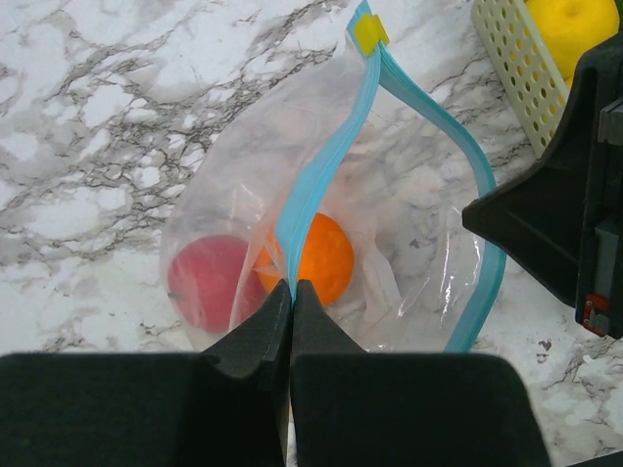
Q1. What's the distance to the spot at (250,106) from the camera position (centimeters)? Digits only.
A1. 38.1

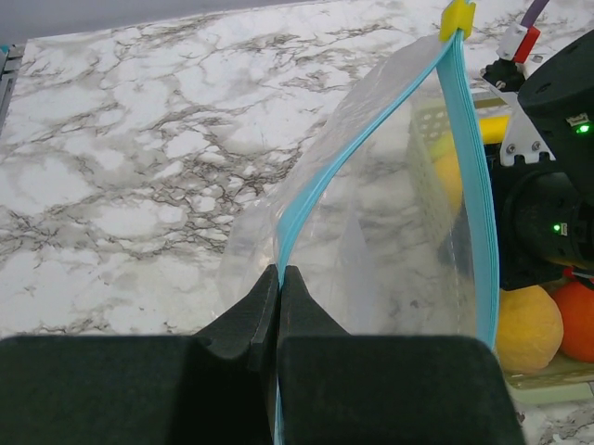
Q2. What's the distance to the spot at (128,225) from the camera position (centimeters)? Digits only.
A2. 43.7

